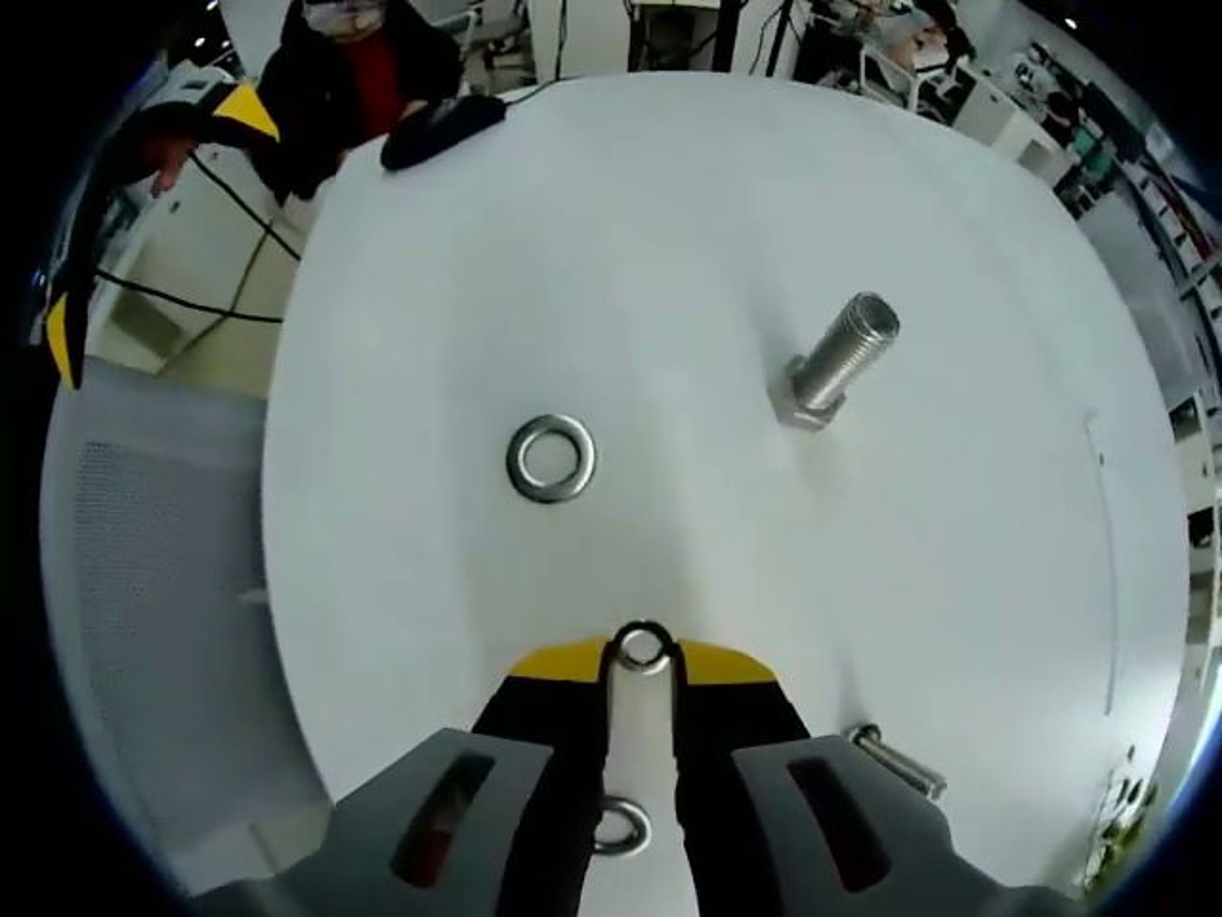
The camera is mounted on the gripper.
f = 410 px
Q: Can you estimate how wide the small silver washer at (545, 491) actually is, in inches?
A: It measures about 1.4 in.
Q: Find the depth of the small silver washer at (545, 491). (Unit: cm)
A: Roughly 15.5 cm.
